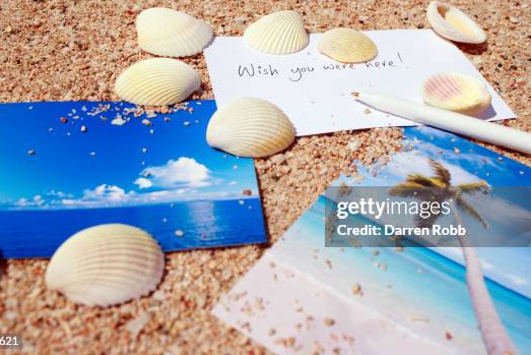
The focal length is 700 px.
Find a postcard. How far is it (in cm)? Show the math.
Position in the image: (335, 81)
Edge pixels: (213, 78), (481, 78)
Size in pixels = 481 - 213 = 268 px
Actual size ~ 14.5 cm
Distance = focal length * actual size / size in pixels = 700 * 14.5 / 268 = 37.9 cm
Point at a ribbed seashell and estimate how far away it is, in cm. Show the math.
Position in the image: (106, 265)
Edge pixels: (46, 275), (162, 256)
Size in pixels = sqrt((162 - 46)**2 + (275 - 256)**2) = 118 px
Actual size ~ 4.7 cm
Distance = focal length * actual size / size in pixels = 700 * 4.7 / 118 = 27.9 cm
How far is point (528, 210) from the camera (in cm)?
31.8
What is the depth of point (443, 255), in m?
0.30
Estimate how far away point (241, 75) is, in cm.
37.2
